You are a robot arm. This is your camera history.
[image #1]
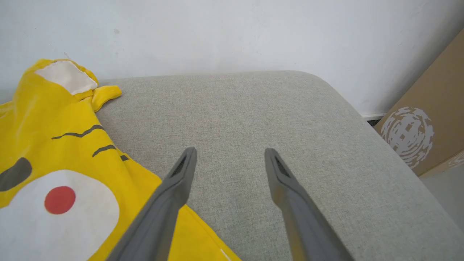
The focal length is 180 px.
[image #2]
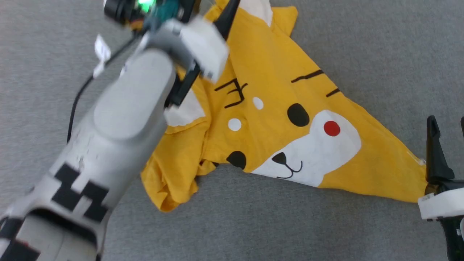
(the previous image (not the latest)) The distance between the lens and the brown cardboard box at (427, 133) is 20.5 inches.
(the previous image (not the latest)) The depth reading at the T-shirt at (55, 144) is 6.8 inches.
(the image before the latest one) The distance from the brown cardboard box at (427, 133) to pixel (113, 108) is 32.3 inches.
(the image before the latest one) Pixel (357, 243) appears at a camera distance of 6.3 inches.
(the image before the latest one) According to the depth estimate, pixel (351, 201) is 7.3 inches from the camera.
